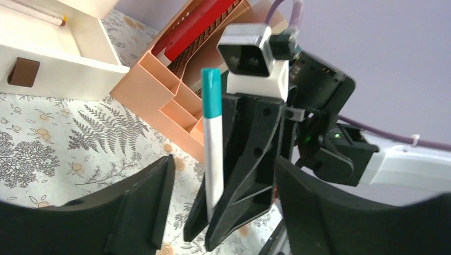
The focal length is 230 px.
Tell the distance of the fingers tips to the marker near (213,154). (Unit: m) approx 0.009 meters
